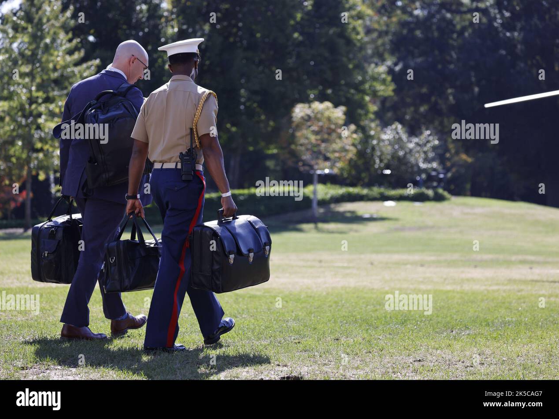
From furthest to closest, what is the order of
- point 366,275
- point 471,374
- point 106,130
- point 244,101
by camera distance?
point 244,101 > point 366,275 > point 106,130 > point 471,374

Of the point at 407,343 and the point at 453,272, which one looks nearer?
the point at 407,343

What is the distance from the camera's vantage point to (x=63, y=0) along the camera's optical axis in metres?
65.2

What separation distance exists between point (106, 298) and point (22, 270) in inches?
501

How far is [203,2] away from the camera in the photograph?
6669 cm

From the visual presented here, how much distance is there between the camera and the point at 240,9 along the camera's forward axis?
2840 inches

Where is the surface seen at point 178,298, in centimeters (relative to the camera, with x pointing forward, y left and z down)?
(1075, 76, 67)

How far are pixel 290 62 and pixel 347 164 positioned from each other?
6085 millimetres

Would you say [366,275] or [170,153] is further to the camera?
[366,275]

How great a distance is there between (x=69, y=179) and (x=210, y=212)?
2100 inches

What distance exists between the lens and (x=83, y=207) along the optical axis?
476 inches

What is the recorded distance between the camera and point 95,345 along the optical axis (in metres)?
11.2

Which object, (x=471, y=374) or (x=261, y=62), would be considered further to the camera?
(x=261, y=62)

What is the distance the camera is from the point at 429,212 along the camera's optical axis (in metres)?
70.8

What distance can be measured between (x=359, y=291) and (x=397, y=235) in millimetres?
33041

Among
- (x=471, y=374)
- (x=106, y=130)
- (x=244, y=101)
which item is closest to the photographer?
(x=471, y=374)

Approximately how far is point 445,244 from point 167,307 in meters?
36.0

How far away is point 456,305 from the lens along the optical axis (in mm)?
17657

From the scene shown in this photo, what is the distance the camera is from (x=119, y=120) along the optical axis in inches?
448

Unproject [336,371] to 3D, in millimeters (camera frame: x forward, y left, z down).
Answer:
(9484, -381, 1078)

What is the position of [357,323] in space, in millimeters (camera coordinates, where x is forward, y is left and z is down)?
(14172, -779, 1129)

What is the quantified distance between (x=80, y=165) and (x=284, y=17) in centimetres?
5926

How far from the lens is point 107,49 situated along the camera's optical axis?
222ft
